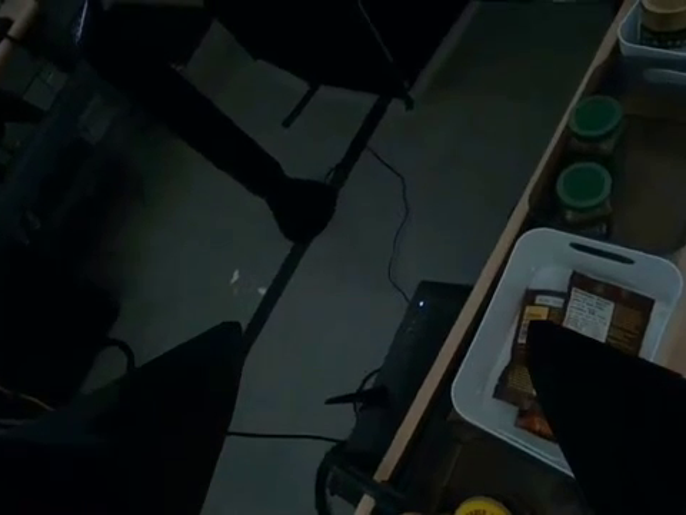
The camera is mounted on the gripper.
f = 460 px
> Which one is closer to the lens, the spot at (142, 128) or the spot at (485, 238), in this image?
the spot at (485, 238)
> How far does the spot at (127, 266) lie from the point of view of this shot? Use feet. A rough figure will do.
approx. 8 ft
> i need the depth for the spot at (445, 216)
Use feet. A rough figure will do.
approx. 5 ft
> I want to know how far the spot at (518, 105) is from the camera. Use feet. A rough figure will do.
approx. 5 ft
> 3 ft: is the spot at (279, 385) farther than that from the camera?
yes
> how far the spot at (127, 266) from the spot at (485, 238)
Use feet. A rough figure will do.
approx. 6 ft
